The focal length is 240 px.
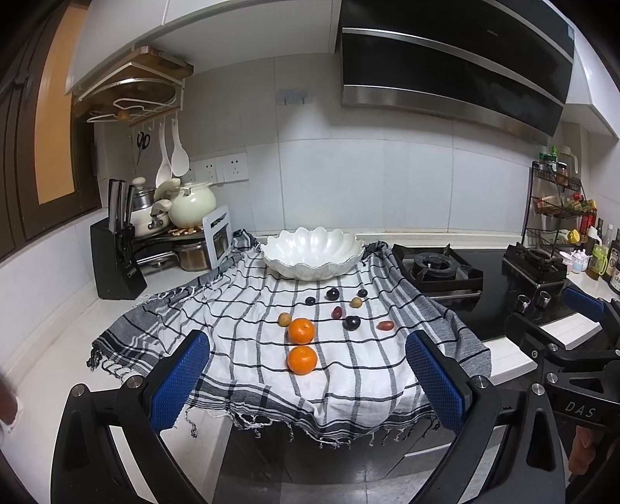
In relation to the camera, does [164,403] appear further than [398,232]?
No

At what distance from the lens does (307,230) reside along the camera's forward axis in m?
0.772

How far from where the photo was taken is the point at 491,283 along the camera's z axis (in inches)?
20.19

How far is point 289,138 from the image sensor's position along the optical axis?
673 millimetres

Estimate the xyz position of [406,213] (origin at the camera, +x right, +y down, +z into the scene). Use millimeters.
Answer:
(340, -171, 755)

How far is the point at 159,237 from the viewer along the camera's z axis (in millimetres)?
615

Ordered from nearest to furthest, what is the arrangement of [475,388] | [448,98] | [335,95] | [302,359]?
[475,388]
[302,359]
[448,98]
[335,95]

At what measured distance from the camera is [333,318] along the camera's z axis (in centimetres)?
45.8

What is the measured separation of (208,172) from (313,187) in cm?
36.3

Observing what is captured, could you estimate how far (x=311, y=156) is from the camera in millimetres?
696

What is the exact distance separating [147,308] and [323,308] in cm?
42.8

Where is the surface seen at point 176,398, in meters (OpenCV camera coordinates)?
(-0.053, 0.054, 0.074)

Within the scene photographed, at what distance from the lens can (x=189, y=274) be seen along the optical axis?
671 millimetres

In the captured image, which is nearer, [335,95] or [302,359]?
[302,359]

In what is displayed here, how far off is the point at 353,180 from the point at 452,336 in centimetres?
55.1

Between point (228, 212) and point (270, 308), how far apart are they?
1.350 ft

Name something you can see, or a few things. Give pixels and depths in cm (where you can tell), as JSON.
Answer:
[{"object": "kettle", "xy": [192, 204], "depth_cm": 61.7}, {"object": "knife block", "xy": [116, 266], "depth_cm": 48.4}, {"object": "white scalloped bowl", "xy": [313, 253], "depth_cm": 73.5}, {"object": "checked cloth", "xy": [240, 310], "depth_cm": 49.5}, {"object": "spice rack", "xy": [558, 211]}, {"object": "black gas hob", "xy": [438, 270], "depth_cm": 51.3}]

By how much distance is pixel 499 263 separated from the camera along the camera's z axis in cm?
61.1
